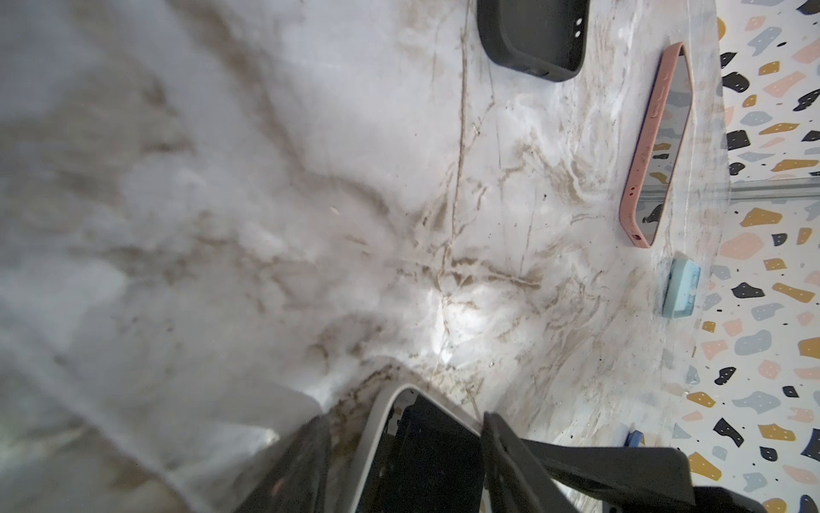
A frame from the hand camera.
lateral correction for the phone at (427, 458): Right
